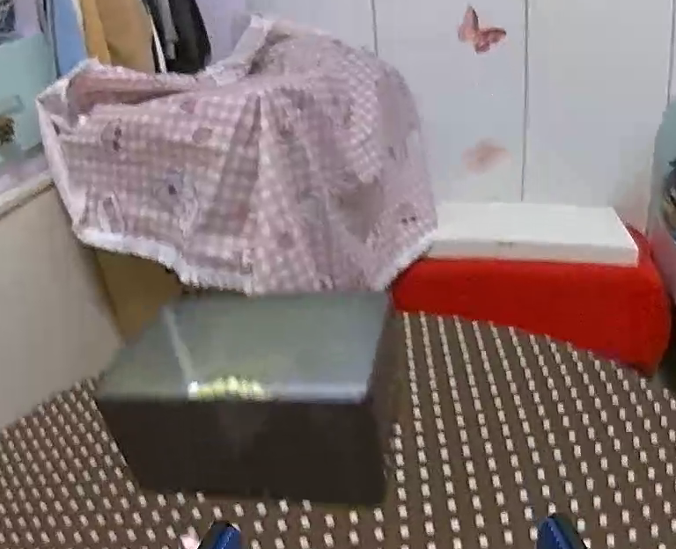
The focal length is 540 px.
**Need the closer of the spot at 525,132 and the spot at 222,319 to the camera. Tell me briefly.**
Looks like the spot at 222,319.

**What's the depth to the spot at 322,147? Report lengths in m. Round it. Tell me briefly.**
It's about 0.95 m away.

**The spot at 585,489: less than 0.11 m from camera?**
no

